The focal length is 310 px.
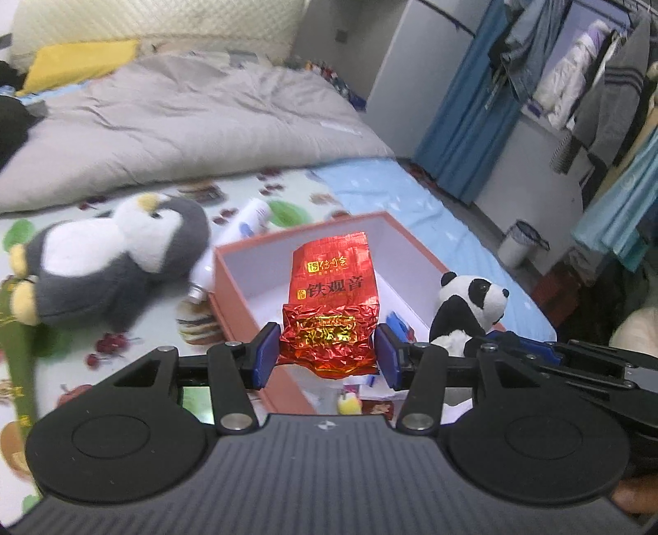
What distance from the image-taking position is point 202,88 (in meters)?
0.862

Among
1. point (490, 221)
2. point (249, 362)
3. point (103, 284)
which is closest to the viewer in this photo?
point (249, 362)

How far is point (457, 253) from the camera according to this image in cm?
73.2

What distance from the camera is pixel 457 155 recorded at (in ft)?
7.020

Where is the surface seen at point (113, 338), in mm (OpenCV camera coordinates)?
(-293, 108, 335)

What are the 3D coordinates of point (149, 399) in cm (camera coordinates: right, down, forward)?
(-4.4, 3.4, 6.0)

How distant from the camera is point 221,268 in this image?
34.6cm

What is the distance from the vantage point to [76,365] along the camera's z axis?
284 millimetres

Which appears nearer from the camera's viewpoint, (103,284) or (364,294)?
(364,294)

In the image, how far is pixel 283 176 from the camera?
0.729 meters

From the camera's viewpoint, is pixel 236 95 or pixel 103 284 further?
pixel 236 95

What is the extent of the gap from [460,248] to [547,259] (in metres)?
1.681

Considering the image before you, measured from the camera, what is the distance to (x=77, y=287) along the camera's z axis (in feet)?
0.890

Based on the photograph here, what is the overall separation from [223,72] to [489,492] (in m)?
1.269

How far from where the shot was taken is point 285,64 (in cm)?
171.7

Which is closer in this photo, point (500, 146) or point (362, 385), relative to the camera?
point (362, 385)

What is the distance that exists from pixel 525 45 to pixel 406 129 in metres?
1.338

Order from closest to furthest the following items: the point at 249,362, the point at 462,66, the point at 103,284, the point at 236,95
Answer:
the point at 249,362 → the point at 103,284 → the point at 236,95 → the point at 462,66

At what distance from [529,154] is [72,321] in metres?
2.525

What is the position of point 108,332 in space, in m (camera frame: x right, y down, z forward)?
(-0.303, 0.101, 0.337)

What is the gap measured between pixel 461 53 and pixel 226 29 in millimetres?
1680

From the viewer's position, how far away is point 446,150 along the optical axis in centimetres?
227.5

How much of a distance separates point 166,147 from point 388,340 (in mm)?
610
